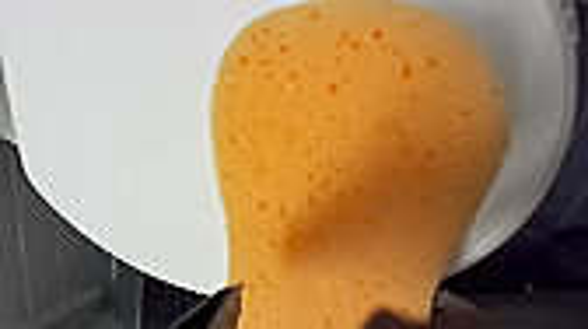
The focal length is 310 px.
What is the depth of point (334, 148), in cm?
11.7
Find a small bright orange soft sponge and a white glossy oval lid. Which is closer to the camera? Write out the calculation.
Small bright orange soft sponge: pixel (358, 127), depth: about 11.1 cm
White glossy oval lid: pixel (110, 61), depth: about 24.7 cm
Comparison: 11.1 < 24.7
Closer to the camera: small bright orange soft sponge
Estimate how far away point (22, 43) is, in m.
0.29
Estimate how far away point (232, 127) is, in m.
0.13
